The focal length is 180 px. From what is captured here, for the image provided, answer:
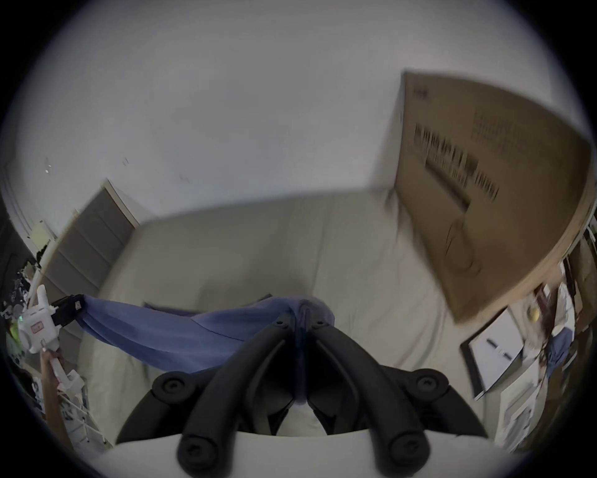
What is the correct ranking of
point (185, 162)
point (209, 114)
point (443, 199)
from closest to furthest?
point (443, 199) < point (209, 114) < point (185, 162)

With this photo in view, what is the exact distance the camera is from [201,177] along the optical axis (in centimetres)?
66.5

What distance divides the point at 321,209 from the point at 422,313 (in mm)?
450

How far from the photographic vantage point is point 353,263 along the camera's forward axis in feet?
1.459

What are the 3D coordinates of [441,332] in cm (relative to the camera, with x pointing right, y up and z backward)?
(32.5, -21.1, -27.8)

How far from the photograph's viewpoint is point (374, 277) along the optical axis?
1.343 ft

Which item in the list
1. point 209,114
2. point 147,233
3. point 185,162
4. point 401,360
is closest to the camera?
point 401,360

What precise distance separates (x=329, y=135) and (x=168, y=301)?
76.1 cm

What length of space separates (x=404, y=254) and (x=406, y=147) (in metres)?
0.390

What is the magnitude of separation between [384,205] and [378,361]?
50.4 centimetres

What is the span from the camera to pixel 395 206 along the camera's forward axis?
57.7cm

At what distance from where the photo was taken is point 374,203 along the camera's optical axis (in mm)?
600

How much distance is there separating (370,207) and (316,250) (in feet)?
0.886

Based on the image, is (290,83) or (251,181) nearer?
(290,83)

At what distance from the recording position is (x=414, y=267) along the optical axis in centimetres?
40.5

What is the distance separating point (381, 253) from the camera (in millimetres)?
452

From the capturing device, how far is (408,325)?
31.1 centimetres

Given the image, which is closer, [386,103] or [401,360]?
[401,360]

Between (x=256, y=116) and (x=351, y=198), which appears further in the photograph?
(x=351, y=198)

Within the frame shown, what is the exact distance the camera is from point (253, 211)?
2.151ft

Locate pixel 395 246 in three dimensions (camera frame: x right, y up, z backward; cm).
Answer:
(28.0, -1.9, -46.2)

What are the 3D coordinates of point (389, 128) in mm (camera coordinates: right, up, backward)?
(328, 398, -503)

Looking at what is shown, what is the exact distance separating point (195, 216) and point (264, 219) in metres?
0.361
